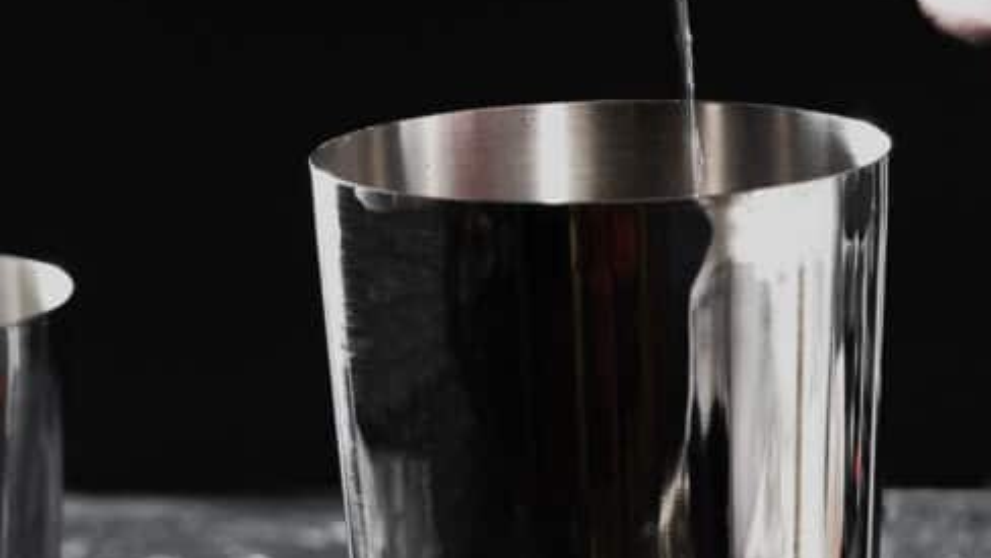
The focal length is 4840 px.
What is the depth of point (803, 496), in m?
0.76
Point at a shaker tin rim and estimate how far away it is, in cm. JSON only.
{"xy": [382, 191], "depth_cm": 74.3}
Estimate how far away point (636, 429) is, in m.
0.74
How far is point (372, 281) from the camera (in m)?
0.75
